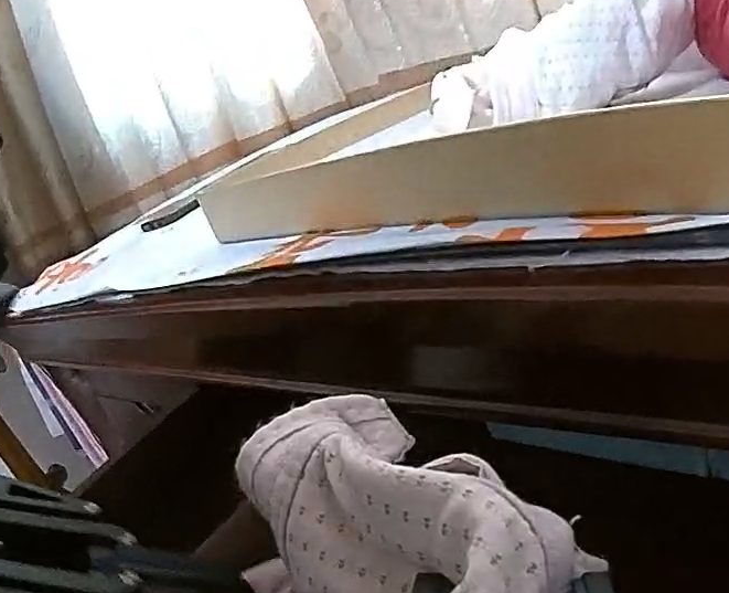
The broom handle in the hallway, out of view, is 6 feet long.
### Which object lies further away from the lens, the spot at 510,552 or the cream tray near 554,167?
cream tray near 554,167

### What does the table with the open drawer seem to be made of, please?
It seems to be made of wood.

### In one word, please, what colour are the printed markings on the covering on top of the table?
Orange

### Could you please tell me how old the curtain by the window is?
I'm afraid the photo can't show how old the curtain is.

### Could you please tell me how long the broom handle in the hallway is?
6 feet

